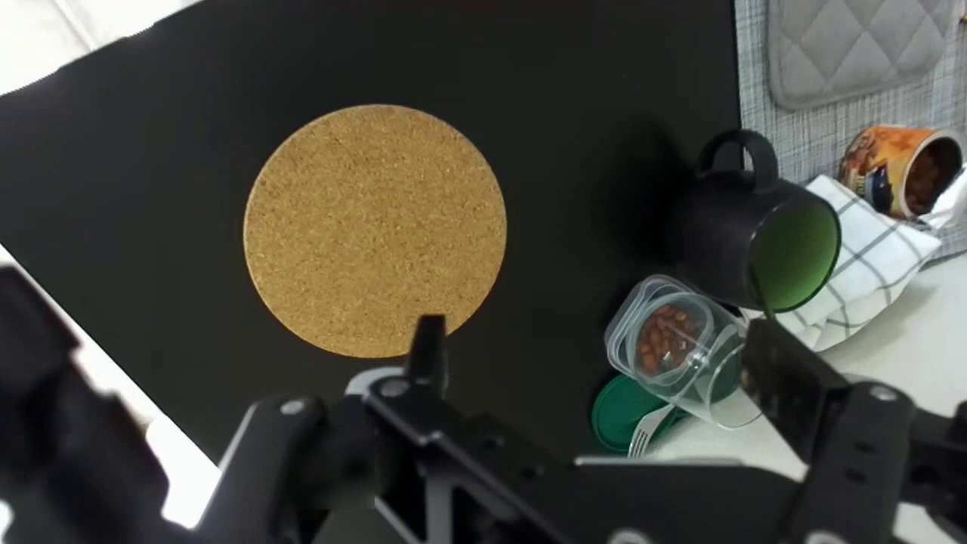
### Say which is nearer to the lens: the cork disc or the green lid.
cork disc

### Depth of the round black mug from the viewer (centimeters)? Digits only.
37.7

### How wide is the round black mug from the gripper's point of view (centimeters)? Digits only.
12.5

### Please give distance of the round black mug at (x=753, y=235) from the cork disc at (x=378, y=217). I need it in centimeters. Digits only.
25.8

